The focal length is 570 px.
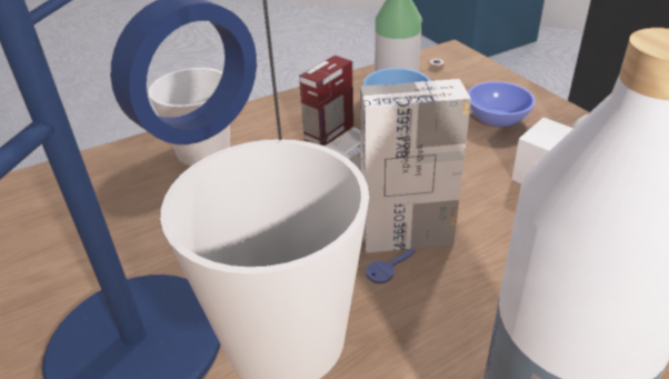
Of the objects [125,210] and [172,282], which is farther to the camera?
[125,210]

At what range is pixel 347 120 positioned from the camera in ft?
2.385

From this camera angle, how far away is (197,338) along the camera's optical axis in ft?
1.571

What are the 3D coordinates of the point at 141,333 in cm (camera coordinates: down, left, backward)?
(11.6, 15.5, -47.7)

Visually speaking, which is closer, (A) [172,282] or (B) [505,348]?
(B) [505,348]

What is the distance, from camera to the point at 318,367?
0.884 ft

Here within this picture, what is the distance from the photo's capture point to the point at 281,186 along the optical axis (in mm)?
281

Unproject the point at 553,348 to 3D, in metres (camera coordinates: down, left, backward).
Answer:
(0.075, -0.103, -0.270)

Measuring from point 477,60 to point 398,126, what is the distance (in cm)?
46.4

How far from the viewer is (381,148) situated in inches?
19.18

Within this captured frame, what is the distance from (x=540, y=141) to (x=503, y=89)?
0.175 meters

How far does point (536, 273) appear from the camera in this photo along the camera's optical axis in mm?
258

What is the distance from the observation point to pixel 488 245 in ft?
1.858

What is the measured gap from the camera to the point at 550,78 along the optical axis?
2747 millimetres

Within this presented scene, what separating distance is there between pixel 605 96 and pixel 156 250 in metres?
0.948

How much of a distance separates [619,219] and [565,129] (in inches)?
16.89

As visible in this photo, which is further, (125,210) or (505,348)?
(125,210)
